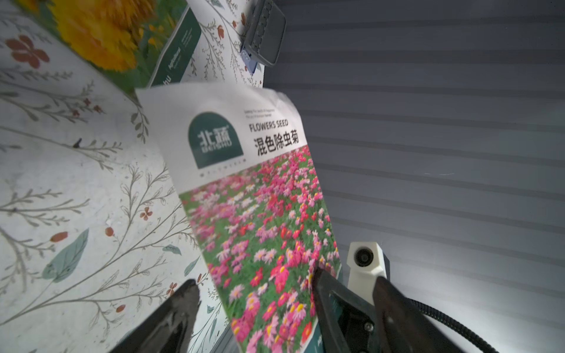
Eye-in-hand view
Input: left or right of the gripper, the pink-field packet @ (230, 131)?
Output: Left
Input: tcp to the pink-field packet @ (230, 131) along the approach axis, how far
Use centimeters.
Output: Approx. 3.8 cm
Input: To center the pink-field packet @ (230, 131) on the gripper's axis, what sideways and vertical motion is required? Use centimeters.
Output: Left by 2.7 cm, up by 6.1 cm
